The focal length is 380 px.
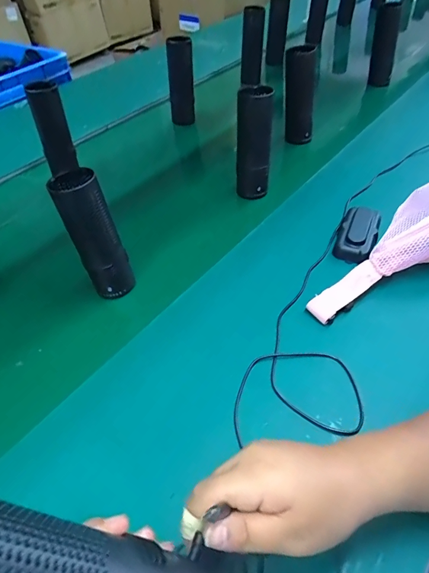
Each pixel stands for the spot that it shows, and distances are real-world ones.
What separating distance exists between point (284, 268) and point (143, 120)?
1.688ft

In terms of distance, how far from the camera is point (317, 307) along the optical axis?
0.456 meters

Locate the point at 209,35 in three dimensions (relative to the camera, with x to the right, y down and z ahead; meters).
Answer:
(-0.017, -0.829, 1.260)

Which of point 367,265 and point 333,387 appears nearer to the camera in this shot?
point 333,387

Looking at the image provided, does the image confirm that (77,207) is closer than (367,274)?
Yes

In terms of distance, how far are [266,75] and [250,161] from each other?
625 mm

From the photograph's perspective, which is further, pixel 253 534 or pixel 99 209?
pixel 99 209

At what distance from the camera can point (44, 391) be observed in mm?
849

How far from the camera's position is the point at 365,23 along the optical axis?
52.90 inches

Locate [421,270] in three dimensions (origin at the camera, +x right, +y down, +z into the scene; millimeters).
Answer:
(266, -21, 490)

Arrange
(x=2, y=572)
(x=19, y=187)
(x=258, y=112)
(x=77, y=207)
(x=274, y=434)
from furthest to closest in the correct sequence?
1. (x=19, y=187)
2. (x=258, y=112)
3. (x=77, y=207)
4. (x=274, y=434)
5. (x=2, y=572)

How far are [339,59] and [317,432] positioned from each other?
5.037 feet

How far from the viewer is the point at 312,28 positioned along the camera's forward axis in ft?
3.994

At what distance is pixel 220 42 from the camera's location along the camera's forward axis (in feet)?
3.952

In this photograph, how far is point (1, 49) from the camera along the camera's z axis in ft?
4.482

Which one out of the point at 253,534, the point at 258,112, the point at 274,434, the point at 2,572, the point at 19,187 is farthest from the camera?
the point at 19,187

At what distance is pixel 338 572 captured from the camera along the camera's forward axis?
0.289m

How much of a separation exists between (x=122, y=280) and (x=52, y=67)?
97.5 centimetres

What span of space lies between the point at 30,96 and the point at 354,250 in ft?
1.882

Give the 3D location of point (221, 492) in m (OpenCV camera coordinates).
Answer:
(0.004, 0.127, 0.236)

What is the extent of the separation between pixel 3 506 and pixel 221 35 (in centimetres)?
135.2

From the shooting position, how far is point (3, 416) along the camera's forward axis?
2.651ft

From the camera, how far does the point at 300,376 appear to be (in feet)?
1.346
